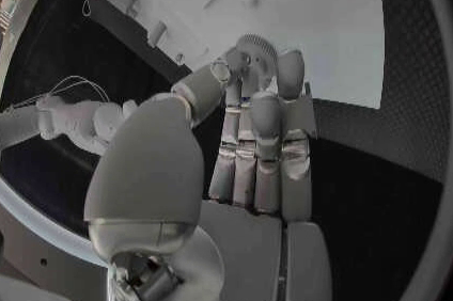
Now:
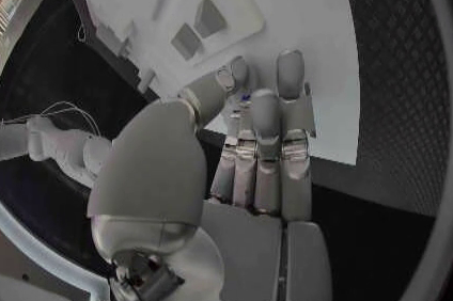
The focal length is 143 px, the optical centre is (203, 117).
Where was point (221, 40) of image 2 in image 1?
out of view
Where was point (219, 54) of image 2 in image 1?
out of view
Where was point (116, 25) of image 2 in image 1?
out of view
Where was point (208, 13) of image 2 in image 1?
out of view
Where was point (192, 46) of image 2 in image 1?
out of view
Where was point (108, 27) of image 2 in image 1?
out of view
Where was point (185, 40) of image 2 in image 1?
out of view
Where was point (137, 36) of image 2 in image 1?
out of view
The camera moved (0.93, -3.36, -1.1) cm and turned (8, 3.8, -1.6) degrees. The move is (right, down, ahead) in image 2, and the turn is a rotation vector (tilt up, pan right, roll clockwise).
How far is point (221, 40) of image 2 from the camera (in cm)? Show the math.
In image 1: out of view, so can't triangulate
Depth: about 10.8 cm
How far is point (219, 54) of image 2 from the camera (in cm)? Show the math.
In image 1: out of view, so can't triangulate
Depth: about 13.5 cm
